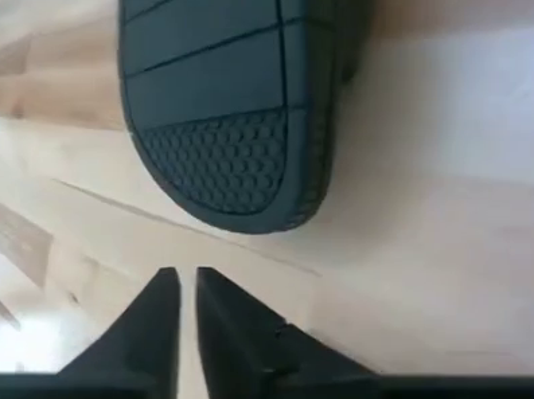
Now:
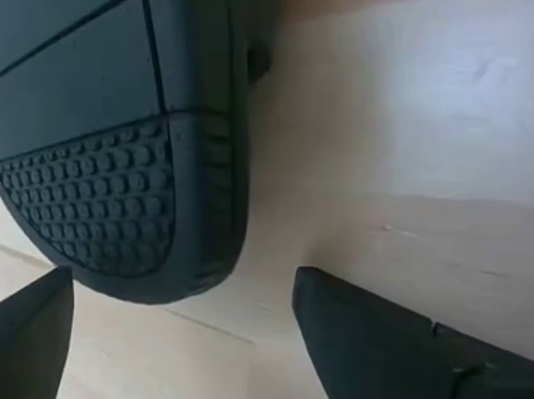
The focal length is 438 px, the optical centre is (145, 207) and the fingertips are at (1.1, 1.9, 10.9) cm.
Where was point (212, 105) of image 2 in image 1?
[318, 104]
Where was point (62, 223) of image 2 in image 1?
[193, 175]
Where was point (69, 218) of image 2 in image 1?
[200, 172]
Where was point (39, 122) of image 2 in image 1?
[184, 105]
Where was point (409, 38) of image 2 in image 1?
[466, 63]
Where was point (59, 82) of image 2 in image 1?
[204, 75]
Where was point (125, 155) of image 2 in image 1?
[252, 131]
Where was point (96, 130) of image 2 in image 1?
[232, 113]
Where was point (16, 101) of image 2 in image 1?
[166, 88]
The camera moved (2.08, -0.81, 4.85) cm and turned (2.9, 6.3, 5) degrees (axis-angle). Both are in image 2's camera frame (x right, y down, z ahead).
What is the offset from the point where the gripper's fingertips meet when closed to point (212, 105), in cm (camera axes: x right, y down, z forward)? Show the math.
Match in image 1: (318, 104)
Lens distortion: small
With the camera's turn undone = (318, 104) rotated by (-2.9, -6.3, -5) degrees = (255, 118)
Shift in x = 255 - 212 = 43 px
Pixels from centre = 255 - 145 = 110 px
Depth = (focal length * move right - pixels from centre * move ahead) / shift = (438 * 2.08 - 110 * 4.85) / 43 = (911.04 - 533.5) / 43 = 377.54 / 43 = 8.8 cm
Right of the camera = (x - centre x) * depth / focal length = (212 - 145) * 8.8 / 438 = 1.3 cm
Down from the camera = (y - centre y) * depth / focal length = (105 - 207) * 8.8 / 438 = -2.0 cm
From the fingertips = (right, down, depth) - fingertips = (1.3, -2.0, 8.8) - (1.1, 1.9, 10.9) = (0.2, -3.9, -2.1) cm
Between the fingers? no
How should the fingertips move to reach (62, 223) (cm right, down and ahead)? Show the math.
Match in image 1: (193, 175)
Lens distortion: small
With the camera's turn undone = (193, 175) rotated by (-2.9, -6.3, -5) degrees = (143, 195)
Shift in x = 143 - 62 = 81 px
Pixels from centre = 143 - 145 = -2 px
Depth = (focal length * move right - pixels from centre * move ahead) / shift = (438 * 2.08 - (-2) * 4.85) / 81 = (911.04 - (-9.7)) / 81 = 920.74 / 81 = 11.4 cm
Right of the camera = (x - centre x) * depth / focal length = (62 - 145) * 11.4 / 438 = -2.2 cm
Down from the camera = (y - centre y) * depth / focal length = (223 - 207) * 11.4 / 438 = 0.4 cm
From the fingertips = (right, down, depth) - fingertips = (-2.2, 0.4, 11.4) - (1.1, 1.9, 10.9) = (-3.3, -1.5, 0.5) cm
Between the fingers? maybe
